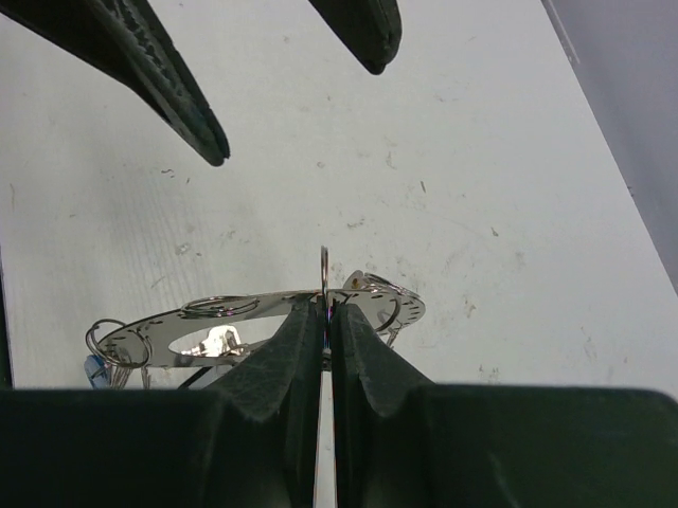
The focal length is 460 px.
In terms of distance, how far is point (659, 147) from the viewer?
2.063 feet

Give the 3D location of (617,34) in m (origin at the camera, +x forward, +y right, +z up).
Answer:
(0.657, 0.401, 0.317)

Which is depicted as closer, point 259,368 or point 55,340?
point 259,368

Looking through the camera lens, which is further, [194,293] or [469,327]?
[469,327]

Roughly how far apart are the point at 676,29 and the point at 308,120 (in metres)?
0.53

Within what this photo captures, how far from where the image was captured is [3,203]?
286mm

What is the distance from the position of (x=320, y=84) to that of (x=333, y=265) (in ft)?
0.60

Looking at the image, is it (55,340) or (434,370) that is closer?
(55,340)

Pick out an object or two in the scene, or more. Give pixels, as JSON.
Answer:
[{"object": "blue-tagged key", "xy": [95, 368]}, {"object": "keyring", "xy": [165, 323]}]

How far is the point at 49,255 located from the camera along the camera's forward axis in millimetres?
287

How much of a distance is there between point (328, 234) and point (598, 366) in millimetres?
324

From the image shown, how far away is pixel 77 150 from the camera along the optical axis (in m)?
0.32

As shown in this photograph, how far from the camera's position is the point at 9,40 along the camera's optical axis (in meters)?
0.32

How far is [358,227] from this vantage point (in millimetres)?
402

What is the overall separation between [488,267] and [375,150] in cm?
16.0

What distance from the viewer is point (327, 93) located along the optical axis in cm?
44.0

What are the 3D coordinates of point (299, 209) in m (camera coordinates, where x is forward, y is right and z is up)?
(0.382, -0.033, 0.037)

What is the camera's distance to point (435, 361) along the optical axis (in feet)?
1.28
